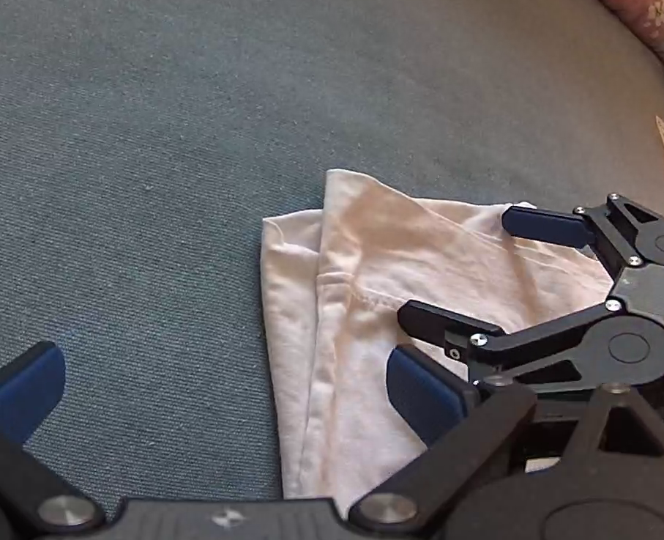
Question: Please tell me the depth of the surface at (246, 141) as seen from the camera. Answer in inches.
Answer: 9.8

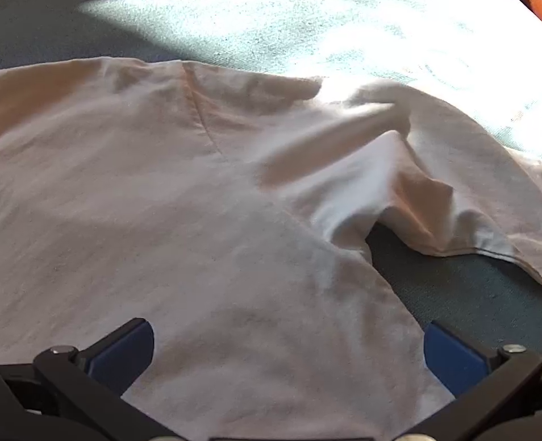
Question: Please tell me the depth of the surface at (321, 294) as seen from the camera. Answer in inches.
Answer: 7.8

